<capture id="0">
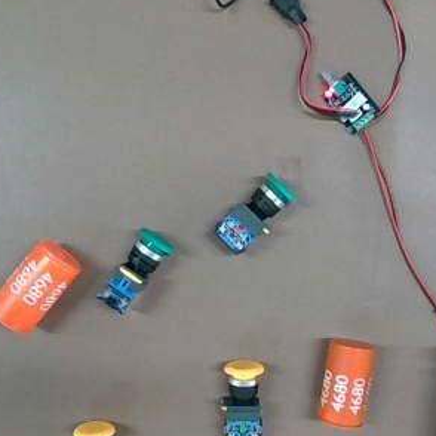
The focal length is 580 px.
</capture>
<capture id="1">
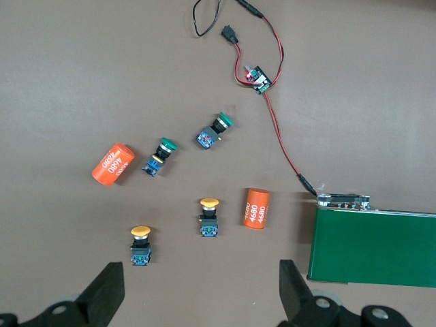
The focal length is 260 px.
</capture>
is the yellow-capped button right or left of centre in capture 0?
Left.

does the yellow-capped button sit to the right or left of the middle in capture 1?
Left.

